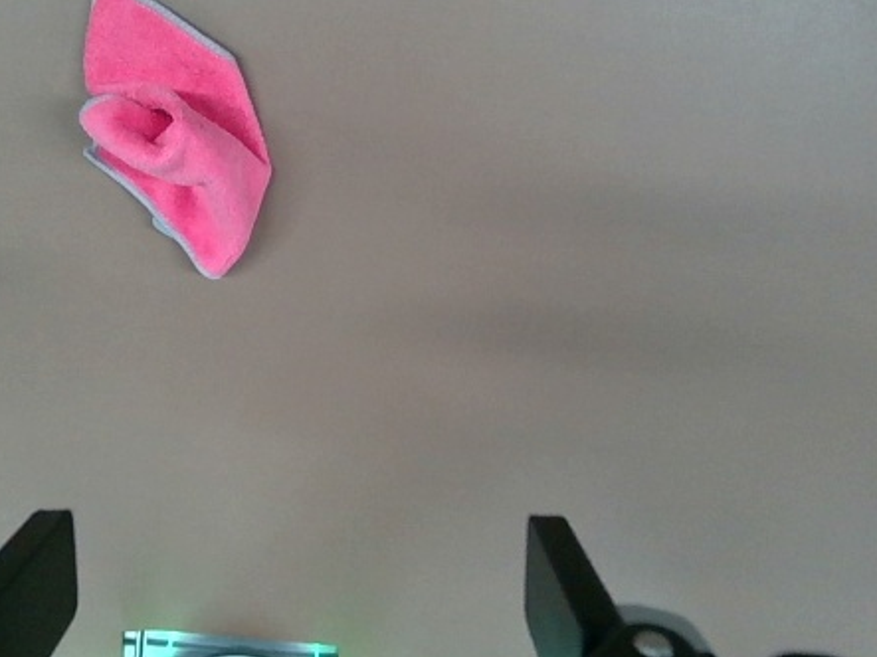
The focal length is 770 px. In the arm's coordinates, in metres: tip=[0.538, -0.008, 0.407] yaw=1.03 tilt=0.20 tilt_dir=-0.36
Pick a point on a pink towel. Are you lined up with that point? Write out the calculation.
Pink towel: pixel (171, 127)
Spot straight below the gripper: (317, 165)
Gap right in the picture: about -0.084 m
Gap up in the picture: about 0.041 m
Picture right, in the arm's axes = (cos(yaw), sin(yaw)) = (cos(1.03), sin(1.03)) = (0.515, 0.857)
Picture up, in the arm's axes = (-sin(yaw), cos(yaw)) = (-0.857, 0.515)
Move = gap right * picture right + gap up * picture up = -0.084 * (0.515, 0.857) + 0.041 * (-0.857, 0.515) = (-0.078, -0.051) m
New position = tip + move = (0.538, -0.008) + (-0.078, -0.051) = (0.460, -0.059) m
Length of the move = sqrt((-0.078)^2 + (-0.051)^2) = 0.093 m
Lined up (within 0.02 m)? 0.093 >= 0.02, so no
